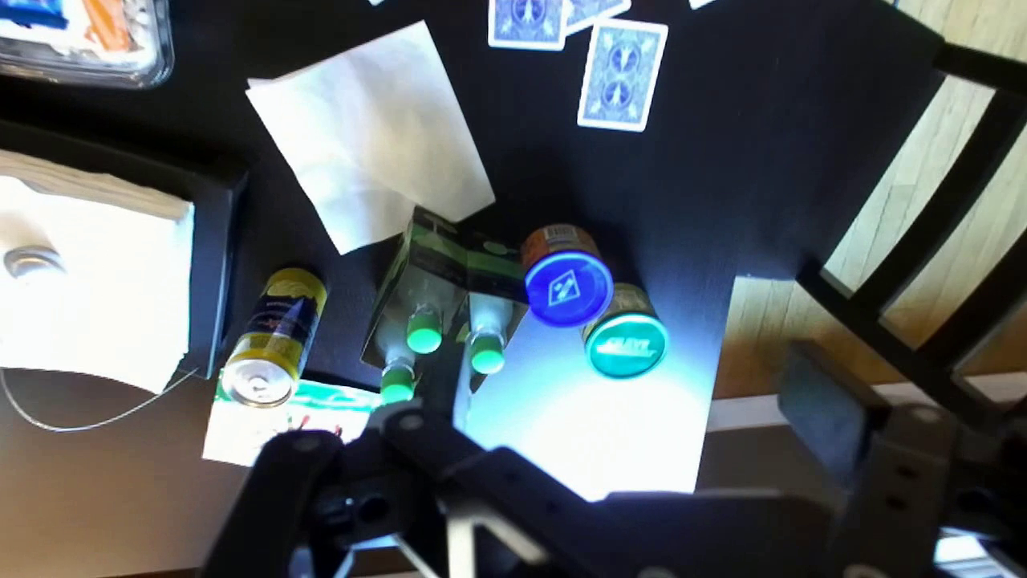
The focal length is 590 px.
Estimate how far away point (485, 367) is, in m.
0.457
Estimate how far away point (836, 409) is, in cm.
13.3
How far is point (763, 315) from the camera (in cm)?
164.7
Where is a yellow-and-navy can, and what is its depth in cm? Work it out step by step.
Pixel: (265, 364)
Edges: (247, 323), (308, 353)
Apparent span = √((308 − 247)² + (353 − 323)²) = 68 px
True span ≈ 5.6 cm
Distance from the camera = focal length × true span / apparent span = 590 × 5.6 / 68 = 48.6 cm
